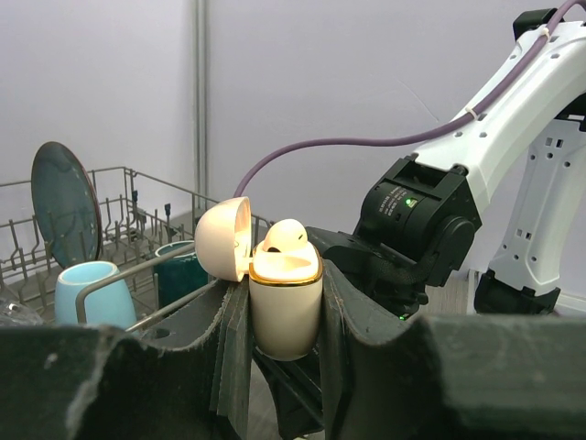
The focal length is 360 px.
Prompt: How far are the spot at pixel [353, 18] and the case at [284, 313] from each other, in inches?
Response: 30 in

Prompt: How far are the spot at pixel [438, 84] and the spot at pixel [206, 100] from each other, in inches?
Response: 23 in

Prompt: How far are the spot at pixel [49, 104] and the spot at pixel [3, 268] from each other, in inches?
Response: 11 in

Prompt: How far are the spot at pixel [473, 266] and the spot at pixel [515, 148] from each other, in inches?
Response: 22 in

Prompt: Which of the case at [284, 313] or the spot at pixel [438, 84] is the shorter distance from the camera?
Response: the case at [284, 313]

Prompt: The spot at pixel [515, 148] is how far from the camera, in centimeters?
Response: 29 cm

